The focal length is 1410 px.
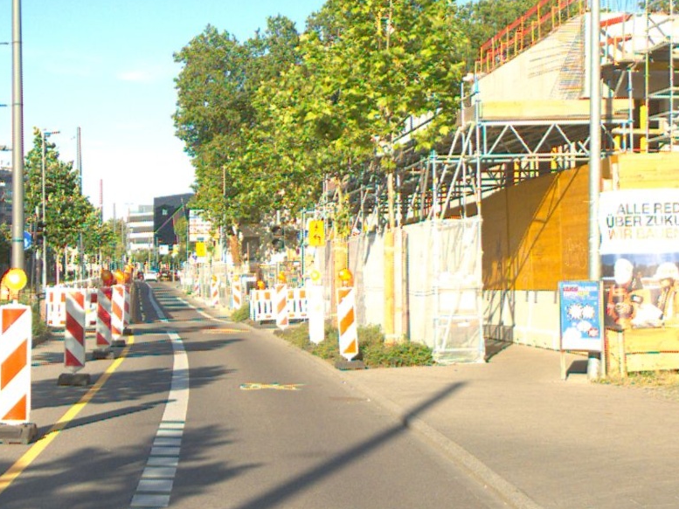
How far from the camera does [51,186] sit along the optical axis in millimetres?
50702

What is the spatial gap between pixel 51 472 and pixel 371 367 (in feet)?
39.8

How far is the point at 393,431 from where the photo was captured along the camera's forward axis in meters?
13.9

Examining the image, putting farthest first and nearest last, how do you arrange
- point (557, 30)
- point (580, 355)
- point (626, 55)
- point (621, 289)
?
1. point (557, 30)
2. point (626, 55)
3. point (580, 355)
4. point (621, 289)

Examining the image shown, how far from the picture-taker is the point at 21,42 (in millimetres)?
36865

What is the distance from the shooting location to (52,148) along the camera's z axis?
167 ft

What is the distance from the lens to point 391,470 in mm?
11021

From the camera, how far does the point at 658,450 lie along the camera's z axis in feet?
37.9

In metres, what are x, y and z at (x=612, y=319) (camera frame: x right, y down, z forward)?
(3.58, 0.82, 18.79)

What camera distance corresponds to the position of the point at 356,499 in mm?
9505

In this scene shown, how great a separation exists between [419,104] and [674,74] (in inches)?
522

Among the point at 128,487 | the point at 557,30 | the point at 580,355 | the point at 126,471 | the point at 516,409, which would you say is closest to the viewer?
the point at 128,487

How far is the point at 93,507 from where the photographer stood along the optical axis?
29.4 ft

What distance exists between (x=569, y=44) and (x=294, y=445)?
26.1 meters

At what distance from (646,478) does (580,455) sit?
1.34m

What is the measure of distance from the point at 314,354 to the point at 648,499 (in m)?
17.7

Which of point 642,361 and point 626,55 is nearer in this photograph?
point 642,361

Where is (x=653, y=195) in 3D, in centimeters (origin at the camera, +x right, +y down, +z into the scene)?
(410, -74, 1876)

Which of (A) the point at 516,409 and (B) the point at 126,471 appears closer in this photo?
(B) the point at 126,471

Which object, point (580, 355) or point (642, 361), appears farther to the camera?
point (580, 355)

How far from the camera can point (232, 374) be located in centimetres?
2144

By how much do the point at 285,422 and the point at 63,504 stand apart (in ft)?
18.6

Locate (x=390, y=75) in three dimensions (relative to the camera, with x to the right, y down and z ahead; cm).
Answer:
(87, -297, 2471)
